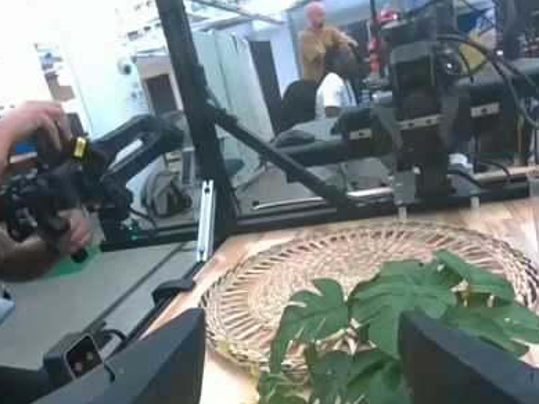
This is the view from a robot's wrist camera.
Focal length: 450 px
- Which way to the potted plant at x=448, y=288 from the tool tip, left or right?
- right
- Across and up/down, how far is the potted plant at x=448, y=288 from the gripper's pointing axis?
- right: 87 mm; down: 46 mm
